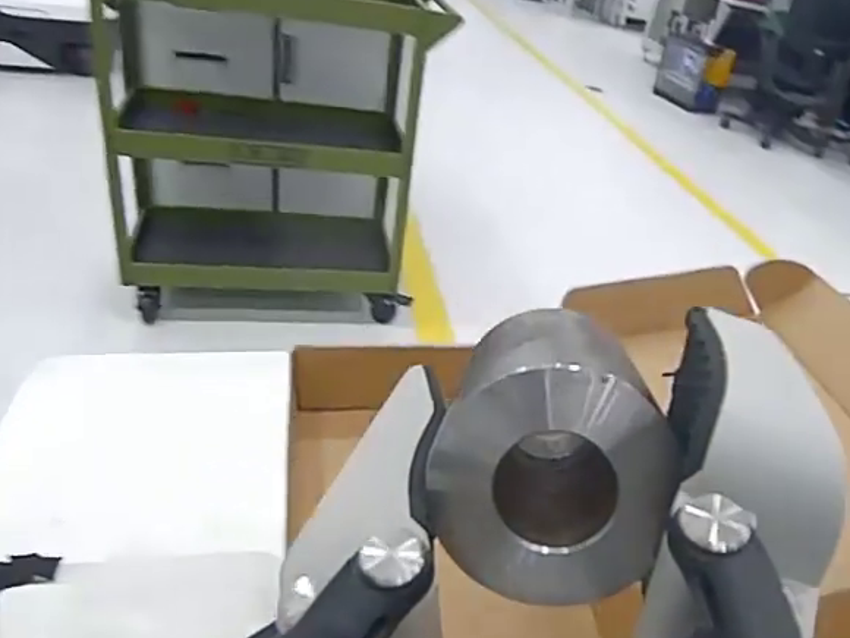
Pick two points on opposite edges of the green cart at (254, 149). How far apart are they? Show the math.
True span ≈ 64.0 cm
Opposite edges: (101, 127), (413, 172)
Apparent span = √((413 - 101)² + (172 - 127)²) = 315 px
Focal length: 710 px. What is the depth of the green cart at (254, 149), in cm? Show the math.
Depth = focal length · true span / apparent span = 710 · 64.0 / 315 = 144.3 cm
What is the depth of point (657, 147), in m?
3.449
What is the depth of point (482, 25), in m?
4.988
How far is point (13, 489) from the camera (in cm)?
50.2
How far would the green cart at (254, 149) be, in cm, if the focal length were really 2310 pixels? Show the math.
Depth = focal length · true span / apparent span = 2310 · 64.0 / 315 = 469.3 cm
